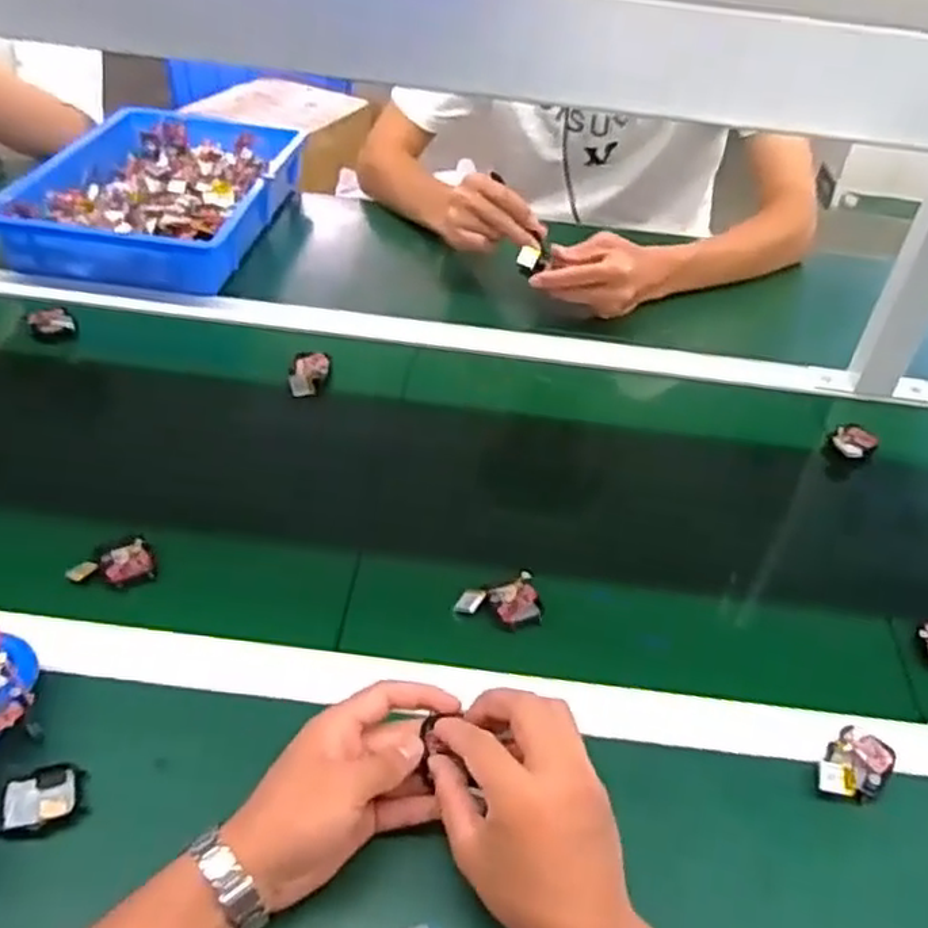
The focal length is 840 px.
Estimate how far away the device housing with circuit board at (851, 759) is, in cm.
54.1
